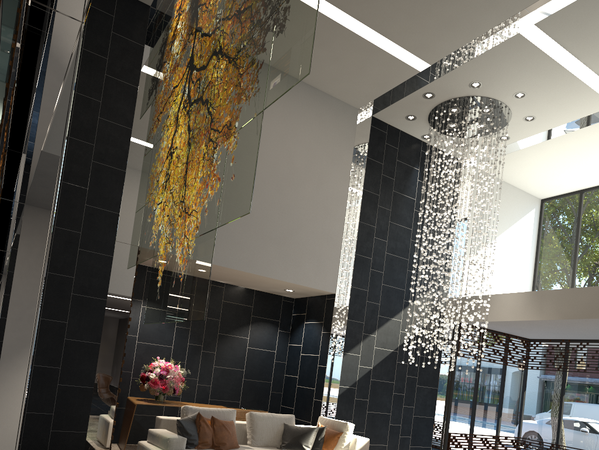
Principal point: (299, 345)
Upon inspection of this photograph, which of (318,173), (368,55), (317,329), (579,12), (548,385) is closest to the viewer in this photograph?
(579,12)

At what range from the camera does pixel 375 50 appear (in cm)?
691

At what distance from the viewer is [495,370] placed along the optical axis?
10.5 metres

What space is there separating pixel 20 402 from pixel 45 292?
4439 millimetres

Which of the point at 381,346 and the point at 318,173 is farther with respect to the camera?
the point at 381,346

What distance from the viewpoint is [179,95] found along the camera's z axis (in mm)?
4200

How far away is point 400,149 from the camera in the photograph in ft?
29.4

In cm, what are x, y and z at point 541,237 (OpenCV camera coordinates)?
(533, -239, 1111)

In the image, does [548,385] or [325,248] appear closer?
[325,248]

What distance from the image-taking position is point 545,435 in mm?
10418

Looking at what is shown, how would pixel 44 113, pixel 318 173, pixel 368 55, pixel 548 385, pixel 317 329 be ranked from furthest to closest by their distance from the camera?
1. pixel 548 385
2. pixel 317 329
3. pixel 318 173
4. pixel 368 55
5. pixel 44 113

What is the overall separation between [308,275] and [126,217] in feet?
9.38

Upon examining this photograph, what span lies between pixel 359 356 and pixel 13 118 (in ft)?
22.8

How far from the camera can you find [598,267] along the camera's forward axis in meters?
9.97

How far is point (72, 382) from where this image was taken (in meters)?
6.19

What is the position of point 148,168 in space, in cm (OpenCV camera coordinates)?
(-143, -168, 478)

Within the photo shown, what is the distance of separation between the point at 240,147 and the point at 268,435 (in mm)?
4295

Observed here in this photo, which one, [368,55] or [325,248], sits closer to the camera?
[368,55]

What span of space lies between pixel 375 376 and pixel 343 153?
12.4ft

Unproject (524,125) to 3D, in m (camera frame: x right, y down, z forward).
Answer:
(3.71, -3.64, 8.32)

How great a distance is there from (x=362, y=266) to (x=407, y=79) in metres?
2.86

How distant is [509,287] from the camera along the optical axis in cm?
1068

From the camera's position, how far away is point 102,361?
20.9 feet
